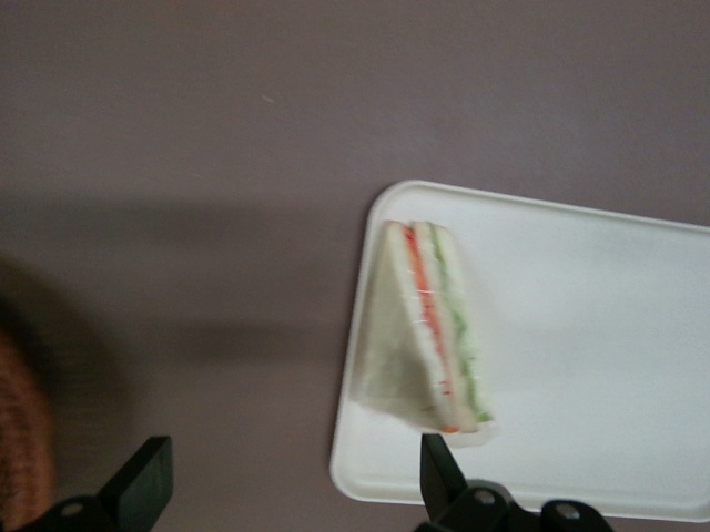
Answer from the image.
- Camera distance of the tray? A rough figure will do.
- 14in.
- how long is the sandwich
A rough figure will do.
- 6in.
